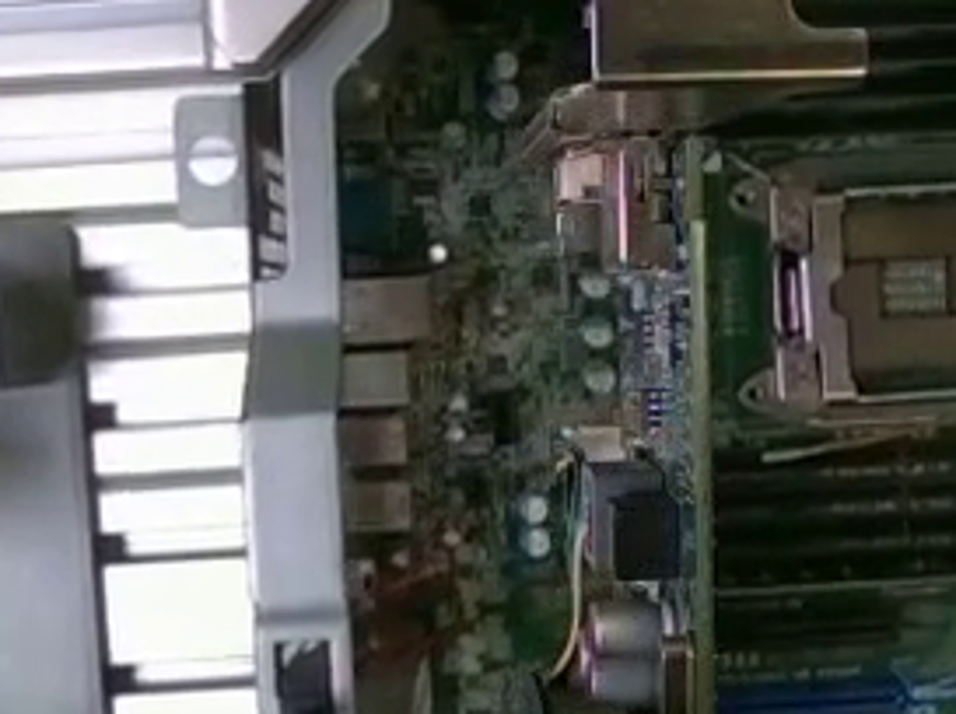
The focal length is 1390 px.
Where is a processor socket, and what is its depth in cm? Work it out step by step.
Position in the image: (915, 292)
Opposite edges: (910, 182), (914, 406)
Span in pixels = √((914 − 910)² + (406 − 182)²) = 224 px
True span ≈ 6.3 cm
Distance from the camera = focal length × true span / span in pixels = 1390 × 6.3 / 224 = 39.1 cm
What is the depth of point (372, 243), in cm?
38.6
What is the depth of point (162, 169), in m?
0.410
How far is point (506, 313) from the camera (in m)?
0.384
